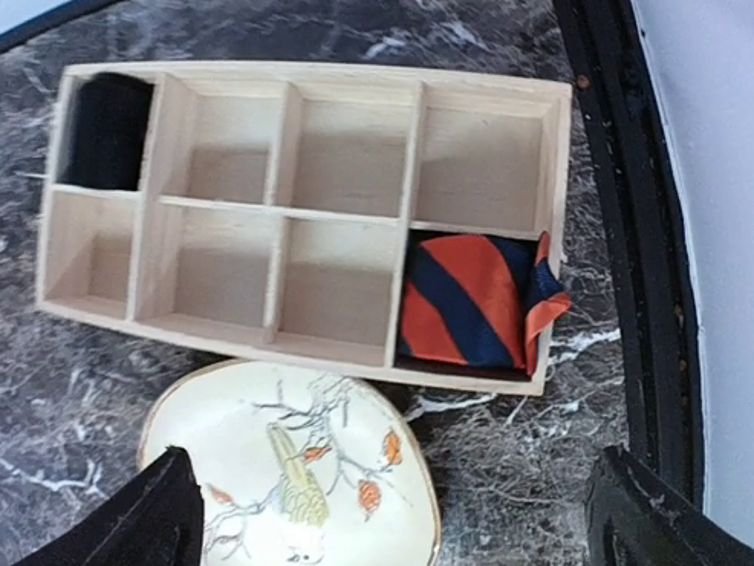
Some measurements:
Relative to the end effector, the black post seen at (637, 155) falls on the right.
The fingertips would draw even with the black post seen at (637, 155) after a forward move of 240 mm.
